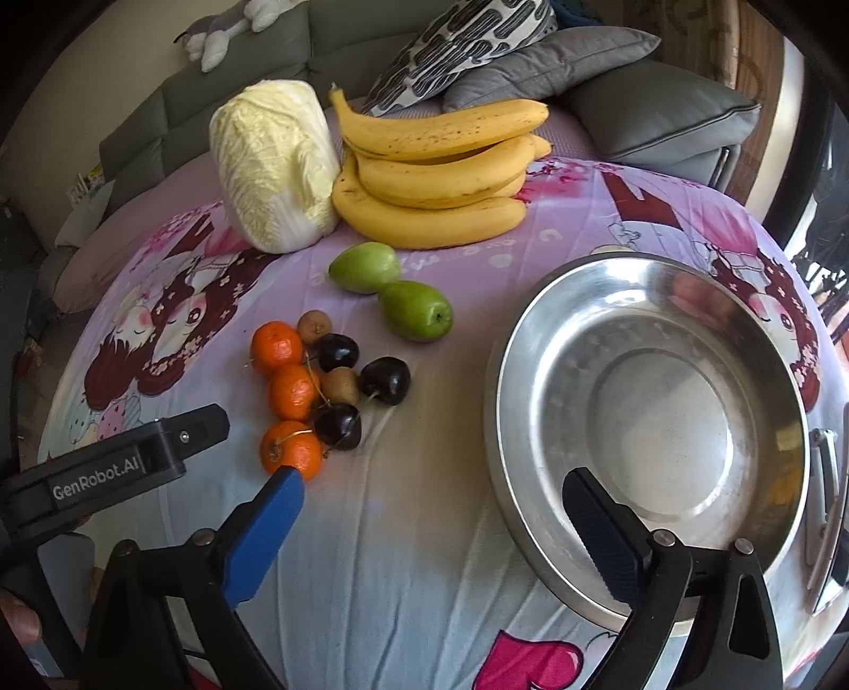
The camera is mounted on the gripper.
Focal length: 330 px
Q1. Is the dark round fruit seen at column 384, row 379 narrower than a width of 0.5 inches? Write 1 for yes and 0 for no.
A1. 0

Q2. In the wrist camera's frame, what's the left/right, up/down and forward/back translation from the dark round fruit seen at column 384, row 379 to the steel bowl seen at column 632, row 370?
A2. Right by 6 inches; up by 0 inches; forward by 0 inches

